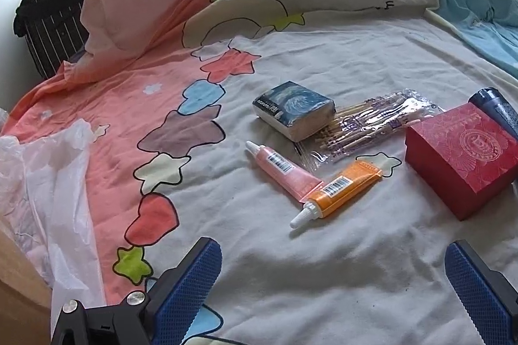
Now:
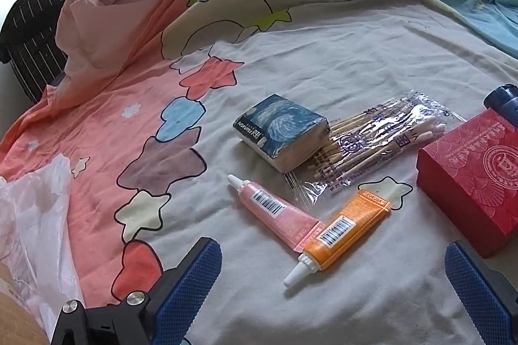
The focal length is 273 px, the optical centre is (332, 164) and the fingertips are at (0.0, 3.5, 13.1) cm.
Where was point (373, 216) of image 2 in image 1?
[367, 179]
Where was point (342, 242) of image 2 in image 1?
[341, 194]
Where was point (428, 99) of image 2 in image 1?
[420, 95]
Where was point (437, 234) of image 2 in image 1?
[419, 196]
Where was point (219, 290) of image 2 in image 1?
[231, 231]
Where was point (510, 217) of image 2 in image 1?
[480, 180]
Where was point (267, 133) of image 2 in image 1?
[283, 108]
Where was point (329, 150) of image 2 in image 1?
[333, 128]
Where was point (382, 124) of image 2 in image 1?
[379, 111]
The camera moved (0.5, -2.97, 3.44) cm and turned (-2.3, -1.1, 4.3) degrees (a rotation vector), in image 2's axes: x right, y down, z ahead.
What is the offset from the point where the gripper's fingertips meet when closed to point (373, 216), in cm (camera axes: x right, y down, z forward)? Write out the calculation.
Same point in image 1: (367, 179)
Lens distortion: small
Corrected for the turn = (367, 179) rotated by (2.3, 1.1, -4.3) degrees = (373, 165)
Disparity in y = 165 - 216 = -51 px
Pixels from centre = 165 - 164 = 1 px
Depth = (focal length * move down - pixels from centre * move ahead) / disparity = (273 * (-2.97) - 1 * 3.44) / (-51) = (-810.81 - 3.44) / (-51) = -814.25 / (-51) = 16.0 cm
Right of the camera = (x - centre x) * depth / focal length = (373 - 332) * 16.0 / 273 = 2.4 cm
Down from the camera = (y - centre y) * depth / focal length = (216 - 164) * 16.0 / 273 = 3.0 cm
From the fingertips = (right, down, depth) - fingertips = (2.4, 3.0, 16.0) - (0.0, 3.5, 13.1) = (2.4, -0.5, 2.9) cm
If I closed now, would that point be between the fingertips? no
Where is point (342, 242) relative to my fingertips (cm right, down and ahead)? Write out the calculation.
Same point in image 1: (341, 194)
Lens distortion: small
Corrected for the turn = (341, 194) rotated by (2.3, 1.1, -4.3) degrees = (348, 182)
Disparity in y = 182 - 242 = -60 px
Pixels from centre = 182 - 164 = 18 px
Depth = (focal length * move down - pixels from centre * move ahead) / disparity = (273 * (-2.97) - 18 * 3.44) / (-60) = (-810.81 - 61.92) / (-60) = -872.73 / (-60) = 14.5 cm
Right of the camera = (x - centre x) * depth / focal length = (342 - 332) * 14.5 / 273 = 0.5 cm
Down from the camera = (y - centre y) * depth / focal length = (242 - 164) * 14.5 / 273 = 4.1 cm
From the fingertips = (right, down, depth) - fingertips = (0.5, 4.1, 14.5) - (0.0, 3.5, 13.1) = (0.5, 0.6, 1.4) cm
If I closed now, would that point be between the fingertips? maybe
